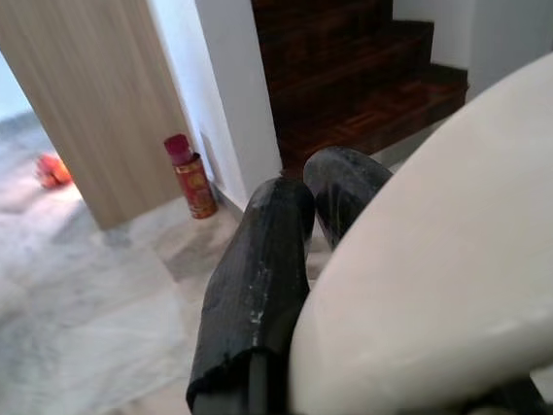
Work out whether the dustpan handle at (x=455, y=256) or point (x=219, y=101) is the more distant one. point (x=219, y=101)
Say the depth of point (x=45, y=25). around 107.4 centimetres
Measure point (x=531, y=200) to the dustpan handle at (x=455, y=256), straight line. around 1.5 centimetres
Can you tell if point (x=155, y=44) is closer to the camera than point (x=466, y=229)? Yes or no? no
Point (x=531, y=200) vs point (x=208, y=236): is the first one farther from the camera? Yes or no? no
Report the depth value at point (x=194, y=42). around 97.7 centimetres
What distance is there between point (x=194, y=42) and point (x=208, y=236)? around 59.6 centimetres
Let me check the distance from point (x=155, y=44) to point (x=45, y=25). around 30.0 centimetres
